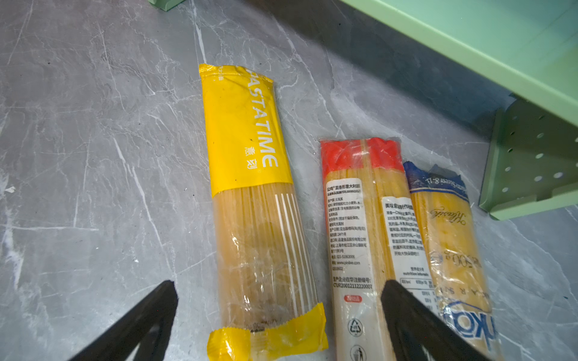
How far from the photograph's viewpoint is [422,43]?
146 millimetres

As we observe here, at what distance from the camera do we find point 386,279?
16.0 centimetres

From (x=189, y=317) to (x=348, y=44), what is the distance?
1.266 ft

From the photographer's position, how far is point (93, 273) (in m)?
0.170

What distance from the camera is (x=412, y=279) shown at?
15.5cm

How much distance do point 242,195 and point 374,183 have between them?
0.407 feet

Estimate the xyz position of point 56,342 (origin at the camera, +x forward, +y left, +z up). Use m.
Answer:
(0.152, 0.168, -0.119)

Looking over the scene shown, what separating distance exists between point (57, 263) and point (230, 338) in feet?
0.524

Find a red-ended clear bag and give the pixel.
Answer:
(360, 203)

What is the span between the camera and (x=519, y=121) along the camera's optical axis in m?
0.267

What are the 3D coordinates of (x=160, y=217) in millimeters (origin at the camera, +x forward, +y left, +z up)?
(193, 115, -39)

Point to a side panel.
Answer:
(531,162)

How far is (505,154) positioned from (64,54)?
0.563 m

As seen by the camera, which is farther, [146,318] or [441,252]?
[441,252]

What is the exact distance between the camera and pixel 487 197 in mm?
236

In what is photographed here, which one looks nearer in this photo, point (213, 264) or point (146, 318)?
point (146, 318)

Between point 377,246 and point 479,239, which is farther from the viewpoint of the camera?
point 479,239

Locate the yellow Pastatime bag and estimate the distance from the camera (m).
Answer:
(250, 156), 0.193 m

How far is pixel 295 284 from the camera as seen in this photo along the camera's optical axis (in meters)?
0.155

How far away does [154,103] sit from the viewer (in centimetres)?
23.9
